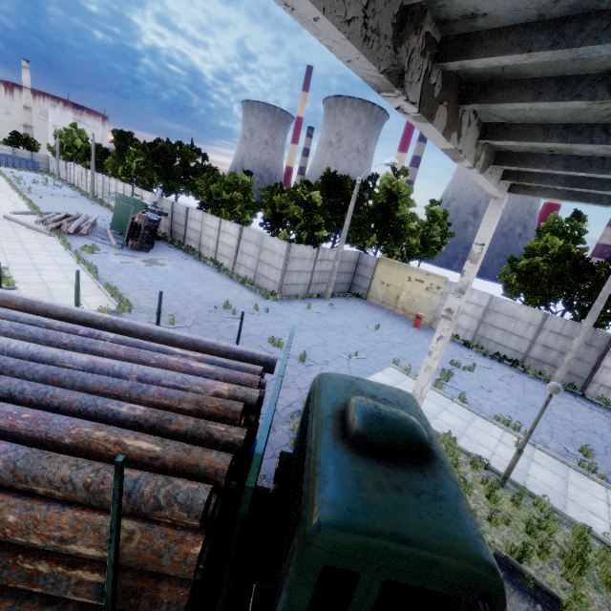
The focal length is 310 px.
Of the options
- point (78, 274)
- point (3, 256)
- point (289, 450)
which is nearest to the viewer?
point (78, 274)

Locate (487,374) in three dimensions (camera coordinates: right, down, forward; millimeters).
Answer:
(9962, 3791, 16734)

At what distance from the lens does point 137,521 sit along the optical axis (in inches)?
102

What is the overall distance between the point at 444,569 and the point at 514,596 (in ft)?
18.8

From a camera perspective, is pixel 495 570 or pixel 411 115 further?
pixel 411 115

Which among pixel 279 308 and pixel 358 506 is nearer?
pixel 358 506

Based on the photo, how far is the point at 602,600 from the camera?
6.36 m

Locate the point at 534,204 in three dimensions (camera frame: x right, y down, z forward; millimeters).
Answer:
(57115, -25159, 76312)

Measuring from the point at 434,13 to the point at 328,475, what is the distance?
16.7 feet

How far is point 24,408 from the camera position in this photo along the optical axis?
10.1 feet

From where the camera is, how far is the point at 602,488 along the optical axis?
388 inches

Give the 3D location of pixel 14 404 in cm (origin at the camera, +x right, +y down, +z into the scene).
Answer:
(-311, 106, 326)

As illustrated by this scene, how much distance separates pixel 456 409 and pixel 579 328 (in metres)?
9.99

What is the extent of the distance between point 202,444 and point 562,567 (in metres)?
8.93

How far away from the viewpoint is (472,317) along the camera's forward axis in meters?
20.8

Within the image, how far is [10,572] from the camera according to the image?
262 cm

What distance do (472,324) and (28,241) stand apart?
29.8m

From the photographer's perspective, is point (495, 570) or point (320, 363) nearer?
point (495, 570)

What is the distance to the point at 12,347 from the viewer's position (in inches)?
156

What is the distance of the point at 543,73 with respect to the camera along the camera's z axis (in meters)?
3.79

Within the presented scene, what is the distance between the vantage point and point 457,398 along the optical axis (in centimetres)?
1330

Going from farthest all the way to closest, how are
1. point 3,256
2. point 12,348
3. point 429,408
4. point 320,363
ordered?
point 3,256
point 320,363
point 429,408
point 12,348

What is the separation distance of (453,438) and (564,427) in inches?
289
